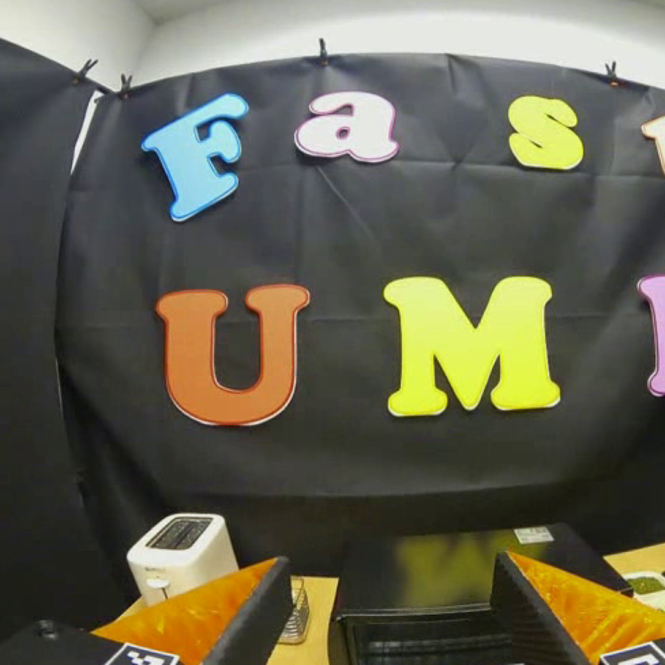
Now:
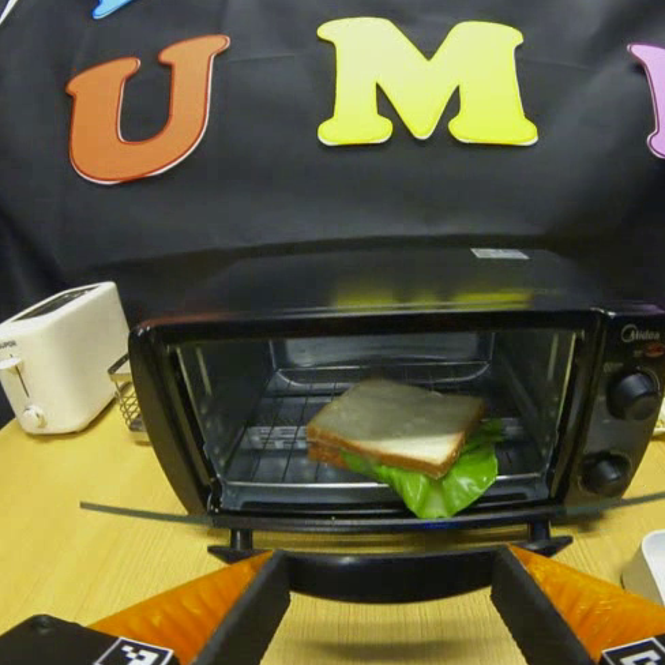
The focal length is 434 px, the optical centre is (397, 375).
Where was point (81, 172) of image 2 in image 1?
[180, 407]
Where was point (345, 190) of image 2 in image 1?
[408, 452]
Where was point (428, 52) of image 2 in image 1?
[475, 318]
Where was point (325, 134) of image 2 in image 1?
[393, 405]
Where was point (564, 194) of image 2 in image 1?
[579, 441]
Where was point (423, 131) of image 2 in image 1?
[470, 402]
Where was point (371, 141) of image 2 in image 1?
[430, 412]
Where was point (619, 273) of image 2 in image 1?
[621, 494]
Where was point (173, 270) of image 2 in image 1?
[269, 507]
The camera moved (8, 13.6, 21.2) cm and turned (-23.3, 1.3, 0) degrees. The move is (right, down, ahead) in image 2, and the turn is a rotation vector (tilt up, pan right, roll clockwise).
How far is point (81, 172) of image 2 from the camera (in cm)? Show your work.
In image 1: (180, 407)
Lens distortion: too large to triangulate
Depth ≈ 48.6 cm
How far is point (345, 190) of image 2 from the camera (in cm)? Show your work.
In image 1: (408, 452)
Lens distortion: too large to triangulate
Depth ≈ 55.7 cm
